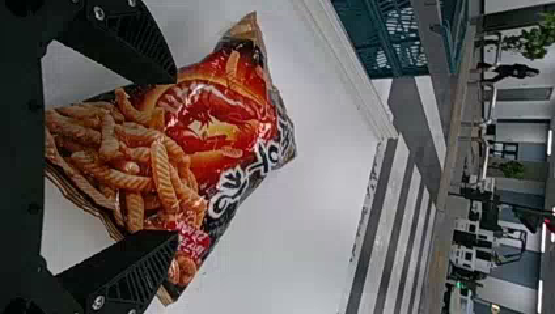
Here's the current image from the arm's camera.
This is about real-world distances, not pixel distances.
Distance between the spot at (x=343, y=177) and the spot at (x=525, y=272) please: 1518.1 cm
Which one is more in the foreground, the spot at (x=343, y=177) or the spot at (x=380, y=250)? the spot at (x=343, y=177)
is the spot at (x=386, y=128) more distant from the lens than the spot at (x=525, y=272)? nope
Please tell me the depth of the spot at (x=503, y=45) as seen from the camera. 710.2 cm
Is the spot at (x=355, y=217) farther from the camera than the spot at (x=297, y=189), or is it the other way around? the spot at (x=355, y=217)
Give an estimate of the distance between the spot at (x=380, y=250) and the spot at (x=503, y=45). 709.3 cm
